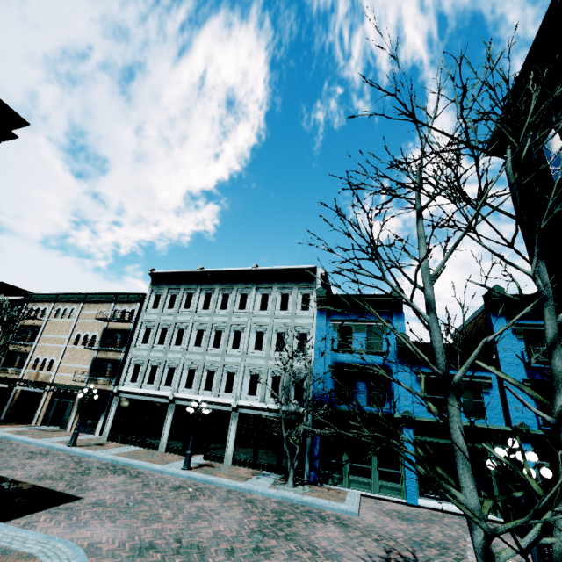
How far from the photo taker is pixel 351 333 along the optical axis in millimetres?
18531

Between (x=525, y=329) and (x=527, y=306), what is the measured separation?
48.7ft

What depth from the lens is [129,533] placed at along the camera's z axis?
8.52 metres

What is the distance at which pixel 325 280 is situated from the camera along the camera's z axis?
73.2 feet

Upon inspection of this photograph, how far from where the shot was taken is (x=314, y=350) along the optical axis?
18.4m

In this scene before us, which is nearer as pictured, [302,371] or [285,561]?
[285,561]

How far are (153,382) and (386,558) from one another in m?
18.3

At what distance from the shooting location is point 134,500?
36.2 ft

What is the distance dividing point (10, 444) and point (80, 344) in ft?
33.1

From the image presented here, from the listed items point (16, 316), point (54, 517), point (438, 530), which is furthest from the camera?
point (16, 316)

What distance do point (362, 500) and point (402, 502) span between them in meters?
2.30

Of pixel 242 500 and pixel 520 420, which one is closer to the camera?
pixel 242 500

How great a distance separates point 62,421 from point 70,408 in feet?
3.35

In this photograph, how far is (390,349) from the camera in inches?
684

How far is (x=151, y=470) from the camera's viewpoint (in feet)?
49.1

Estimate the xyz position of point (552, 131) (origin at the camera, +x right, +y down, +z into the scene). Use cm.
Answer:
(888, -489, 918)

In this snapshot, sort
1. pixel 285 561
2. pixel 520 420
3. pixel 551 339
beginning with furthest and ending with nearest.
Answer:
pixel 520 420, pixel 285 561, pixel 551 339

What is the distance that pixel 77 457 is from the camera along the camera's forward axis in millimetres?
16109

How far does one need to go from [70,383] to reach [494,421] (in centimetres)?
3129

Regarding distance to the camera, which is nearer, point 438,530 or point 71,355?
point 438,530

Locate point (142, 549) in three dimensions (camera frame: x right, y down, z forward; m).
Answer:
(-3.83, 7.42, 7.78)

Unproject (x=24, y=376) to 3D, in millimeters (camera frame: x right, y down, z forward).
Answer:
(-24208, 8980, 26484)

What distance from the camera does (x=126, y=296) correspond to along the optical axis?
26969 mm
